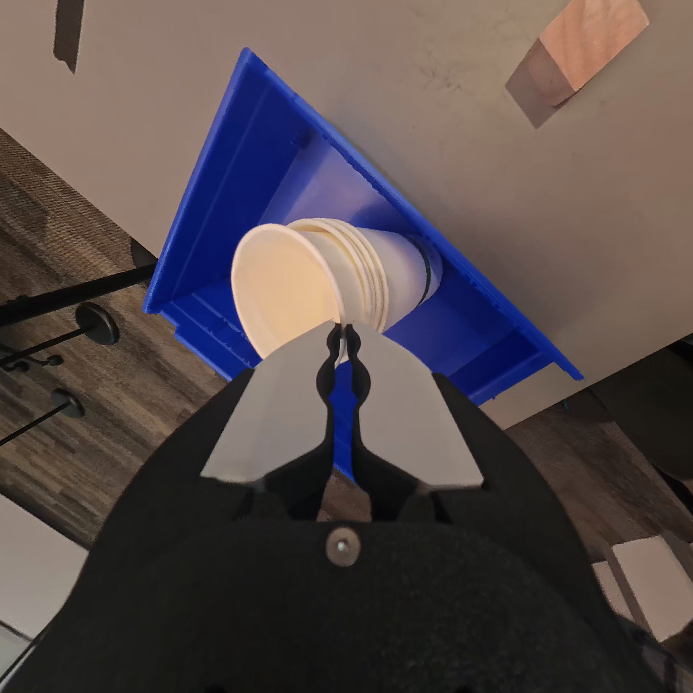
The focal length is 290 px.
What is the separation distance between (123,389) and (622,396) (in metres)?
2.220

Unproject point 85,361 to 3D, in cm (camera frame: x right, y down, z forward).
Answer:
(-156.6, 8.8, 174.1)

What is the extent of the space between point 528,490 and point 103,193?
1.527 feet

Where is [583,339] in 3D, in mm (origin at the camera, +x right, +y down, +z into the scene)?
(223, -7, 273)

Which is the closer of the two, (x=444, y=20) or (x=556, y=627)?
(x=556, y=627)

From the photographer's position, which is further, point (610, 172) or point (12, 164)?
point (12, 164)

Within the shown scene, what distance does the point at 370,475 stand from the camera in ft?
0.236

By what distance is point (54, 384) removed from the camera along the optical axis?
6.396 ft

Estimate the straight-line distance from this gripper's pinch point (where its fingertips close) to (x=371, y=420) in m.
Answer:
0.073

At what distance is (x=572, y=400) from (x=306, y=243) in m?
1.243

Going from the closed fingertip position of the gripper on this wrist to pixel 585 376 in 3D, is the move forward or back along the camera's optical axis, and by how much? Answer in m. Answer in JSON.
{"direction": "forward", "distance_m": 0.145}

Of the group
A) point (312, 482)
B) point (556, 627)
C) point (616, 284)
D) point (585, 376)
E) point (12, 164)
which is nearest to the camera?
point (556, 627)

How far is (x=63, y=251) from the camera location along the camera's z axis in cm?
137.8

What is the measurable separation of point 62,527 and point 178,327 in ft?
15.407

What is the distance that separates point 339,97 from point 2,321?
0.951 m

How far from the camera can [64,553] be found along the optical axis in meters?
3.160

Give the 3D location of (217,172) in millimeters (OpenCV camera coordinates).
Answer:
(-90, -121, 203)

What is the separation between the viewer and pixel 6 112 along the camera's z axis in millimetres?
317

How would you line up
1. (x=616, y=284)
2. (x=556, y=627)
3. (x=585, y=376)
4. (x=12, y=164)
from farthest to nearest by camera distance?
(x=12, y=164), (x=585, y=376), (x=616, y=284), (x=556, y=627)

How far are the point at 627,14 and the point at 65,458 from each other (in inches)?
140.98

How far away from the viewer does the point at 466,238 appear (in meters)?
0.260

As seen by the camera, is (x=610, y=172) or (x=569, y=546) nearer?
(x=569, y=546)

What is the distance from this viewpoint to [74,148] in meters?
0.316

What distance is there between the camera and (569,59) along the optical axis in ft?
0.556

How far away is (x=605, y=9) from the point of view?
157 mm

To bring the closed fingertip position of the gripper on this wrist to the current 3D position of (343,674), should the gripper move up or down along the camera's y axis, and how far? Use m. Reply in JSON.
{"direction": "down", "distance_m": 0.052}

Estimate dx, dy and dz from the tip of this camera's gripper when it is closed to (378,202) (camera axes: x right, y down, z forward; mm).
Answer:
(30, -121, 120)
